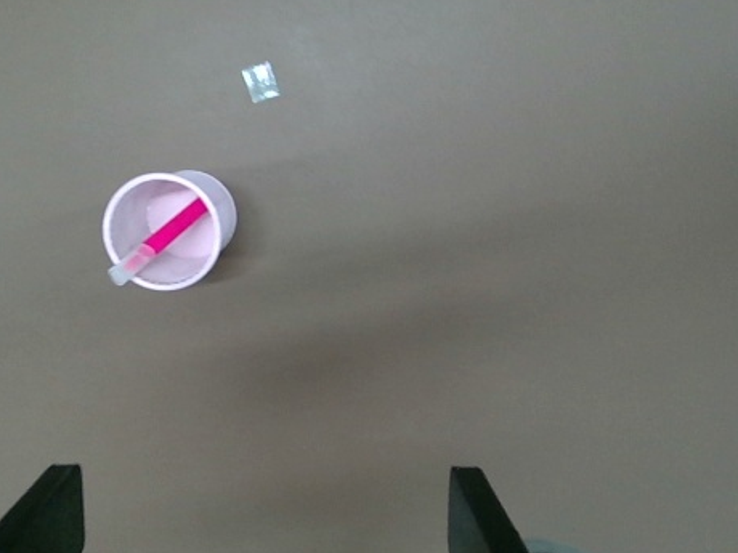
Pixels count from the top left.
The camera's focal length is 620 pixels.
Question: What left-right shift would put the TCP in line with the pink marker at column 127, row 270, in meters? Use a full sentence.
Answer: To be in line with the pink marker at column 127, row 270, the fingertips should slide 0.127 meters left.

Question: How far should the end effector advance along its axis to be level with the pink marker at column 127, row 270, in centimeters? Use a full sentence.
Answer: Along the gripper's pointing direction, the pink marker at column 127, row 270 lies ahead of the fingertips by 30.7 centimeters.

